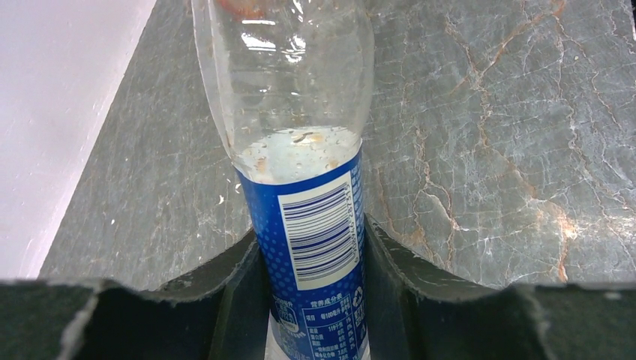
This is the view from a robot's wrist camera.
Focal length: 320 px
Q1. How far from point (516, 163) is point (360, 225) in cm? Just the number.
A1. 17.2

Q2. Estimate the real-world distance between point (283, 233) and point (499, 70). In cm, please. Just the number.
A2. 24.2

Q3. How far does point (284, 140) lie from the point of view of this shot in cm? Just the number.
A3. 8.9

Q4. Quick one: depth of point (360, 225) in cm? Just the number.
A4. 10.5

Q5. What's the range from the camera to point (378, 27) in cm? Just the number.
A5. 33.3

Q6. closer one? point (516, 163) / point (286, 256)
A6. point (286, 256)

